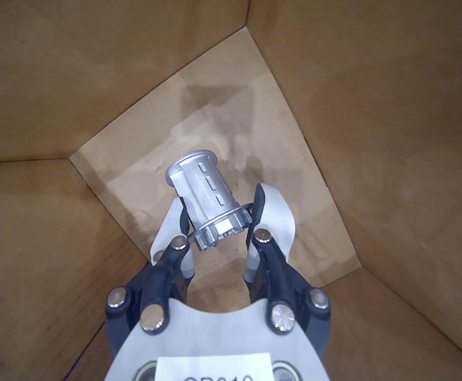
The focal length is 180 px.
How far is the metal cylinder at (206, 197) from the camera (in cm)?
11.7
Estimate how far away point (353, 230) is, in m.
0.19
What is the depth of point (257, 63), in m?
0.17
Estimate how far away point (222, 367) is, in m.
0.05
